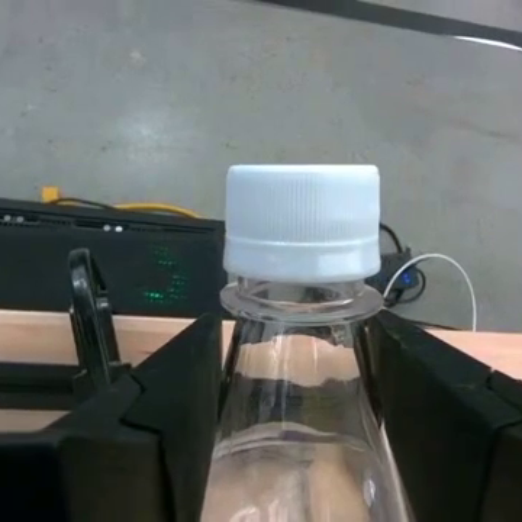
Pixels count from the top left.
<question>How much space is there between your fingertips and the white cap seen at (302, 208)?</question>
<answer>approx. 1.2 inches</answer>
